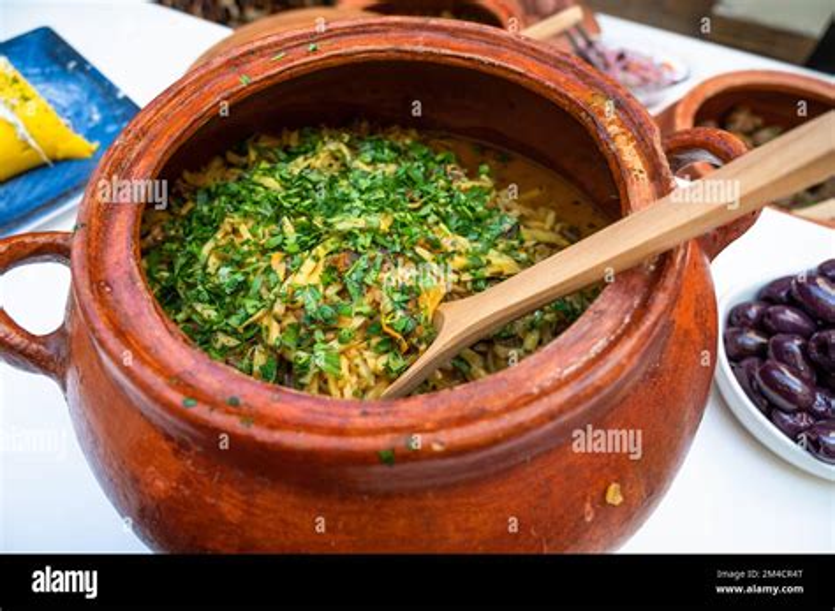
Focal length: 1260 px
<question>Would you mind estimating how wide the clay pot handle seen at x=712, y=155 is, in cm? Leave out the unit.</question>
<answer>4.0</answer>
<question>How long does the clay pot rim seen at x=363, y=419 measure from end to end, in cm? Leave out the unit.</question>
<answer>26.8</answer>
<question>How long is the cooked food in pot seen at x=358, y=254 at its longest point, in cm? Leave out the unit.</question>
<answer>23.8</answer>
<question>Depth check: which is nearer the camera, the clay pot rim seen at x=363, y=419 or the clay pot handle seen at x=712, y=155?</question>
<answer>clay pot rim</answer>
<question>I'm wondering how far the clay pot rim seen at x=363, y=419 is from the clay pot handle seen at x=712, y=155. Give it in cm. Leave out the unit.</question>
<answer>24.9</answer>
